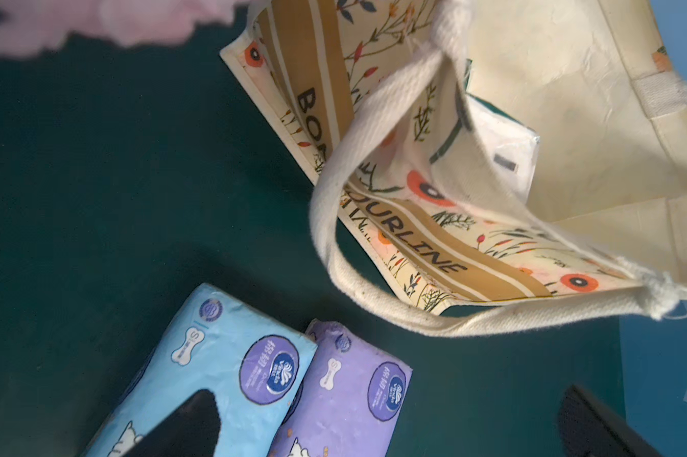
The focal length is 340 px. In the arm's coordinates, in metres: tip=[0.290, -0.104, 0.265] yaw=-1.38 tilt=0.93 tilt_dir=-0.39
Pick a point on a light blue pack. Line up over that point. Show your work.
Light blue pack: pixel (224, 349)
Spot straight below the gripper: (231, 323)
Gap right in the image ~ -0.003 m
Gap up in the image ~ -0.016 m
Image right, in the arm's axes = (cos(yaw), sin(yaw)) = (cos(-1.38), sin(-1.38)) = (0.190, -0.982)
Image up, in the arm's axes = (-sin(yaw), cos(yaw)) = (0.982, 0.190)
Move = gap right * image right + gap up * image up = -0.003 * (0.190, -0.982) + (-0.016) * (0.982, 0.190) = (-0.016, 0.000) m
Target = tip + move = (0.290, -0.104) + (-0.016, 0.000) = (0.274, -0.104) m
Distance to move = sqrt((-0.016)**2 + 0.000**2) = 0.016 m
Lined up before moving (within 0.02 m)? 0.016 < 0.02, so yes
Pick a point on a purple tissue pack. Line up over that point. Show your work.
Purple tissue pack: pixel (333, 436)
Spot straight below the gripper: (231, 323)
Gap right in the image ~ 0.083 m
Gap up in the image ~ -0.083 m
Image right, in the arm's axes = (cos(yaw), sin(yaw)) = (cos(-1.38), sin(-1.38)) = (0.190, -0.982)
Image up, in the arm's axes = (-sin(yaw), cos(yaw)) = (0.982, 0.190)
Move = gap right * image right + gap up * image up = 0.083 * (0.190, -0.982) + (-0.083) * (0.982, 0.190) = (-0.066, -0.097) m
Target = tip + move = (0.290, -0.104) + (-0.066, -0.097) = (0.224, -0.201) m
Distance to move = sqrt((-0.066)**2 + (-0.097)**2) = 0.117 m
Lined up before moving (within 0.02 m)? 0.117 >= 0.02, so no
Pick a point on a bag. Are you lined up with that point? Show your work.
Bag: pixel (350, 60)
Spot straight below the gripper: (231, 323)
Gap right in the image ~ 0.031 m
Gap up in the image ~ 0.155 m
Image right, in the arm's axes = (cos(yaw), sin(yaw)) = (cos(-1.38), sin(-1.38)) = (0.190, -0.982)
Image up, in the arm's axes = (-sin(yaw), cos(yaw)) = (0.982, 0.190)
Move = gap right * image right + gap up * image up = 0.031 * (0.190, -0.982) + 0.155 * (0.982, 0.190) = (0.158, -0.001) m
Target = tip + move = (0.290, -0.104) + (0.158, -0.001) = (0.448, -0.105) m
Distance to move = sqrt(0.158**2 + (-0.001)**2) = 0.158 m
Lined up (within 0.02 m)? 0.158 >= 0.02, so no
